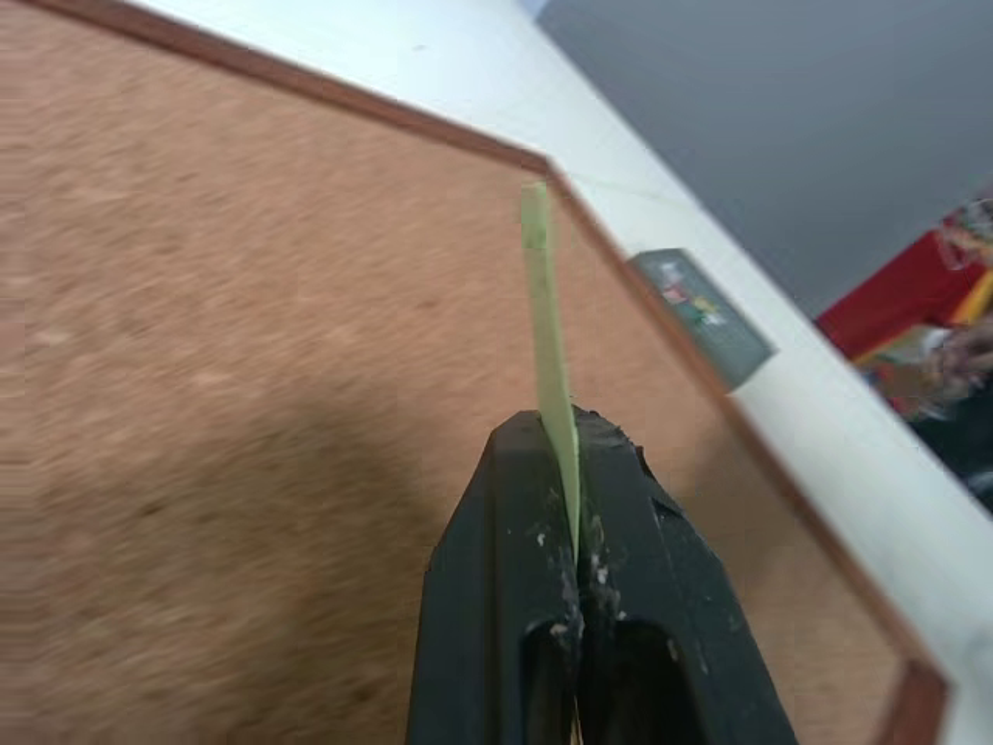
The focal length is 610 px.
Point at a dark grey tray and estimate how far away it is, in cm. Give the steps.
Location: (708, 298)
Edge pixels: (652, 250), (755, 373)
Size in the image = √((755 - 652)² + (373 - 250)²) = 160 px
Actual size ≈ 9.4 cm
Distance from the camera = focal length · actual size / size in the image = 610 · 9.4 / 160 = 35.8 cm
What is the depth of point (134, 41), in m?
0.171
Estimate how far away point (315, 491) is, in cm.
11.3
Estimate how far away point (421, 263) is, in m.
0.186
